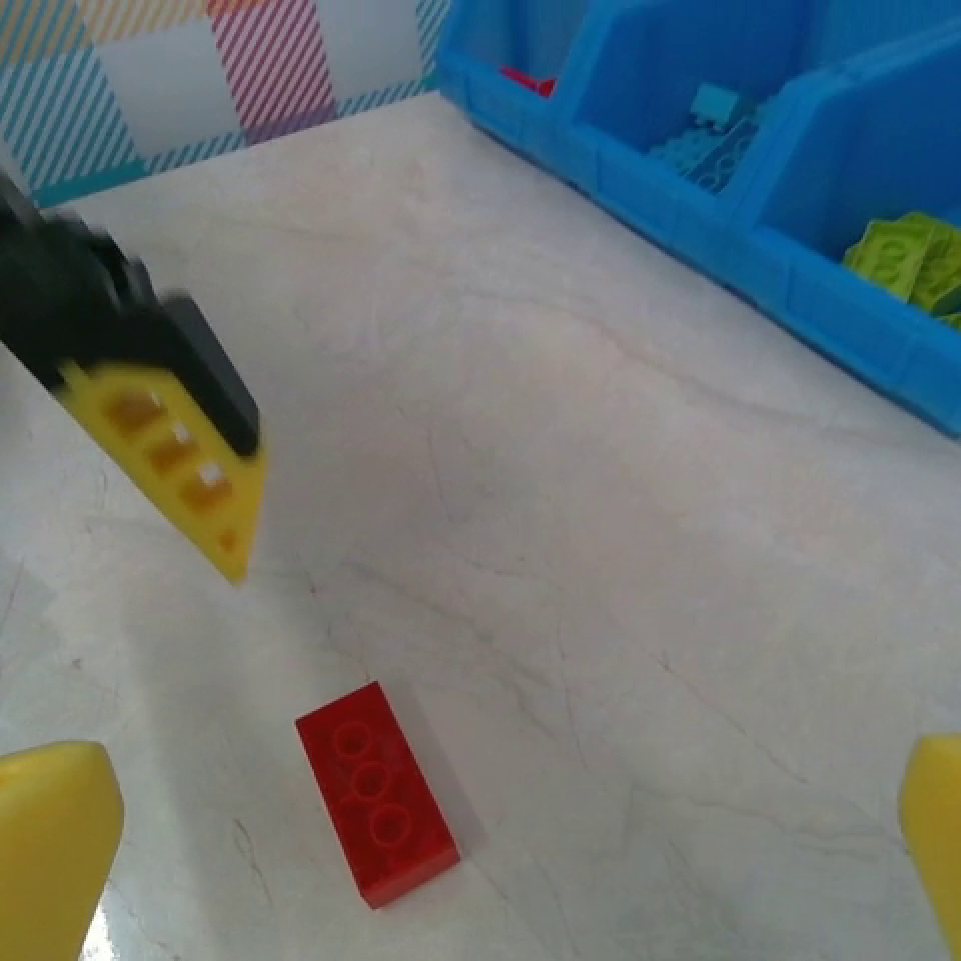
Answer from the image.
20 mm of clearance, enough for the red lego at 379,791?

no

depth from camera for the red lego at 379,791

around 255 mm

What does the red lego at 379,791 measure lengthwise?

around 66 mm

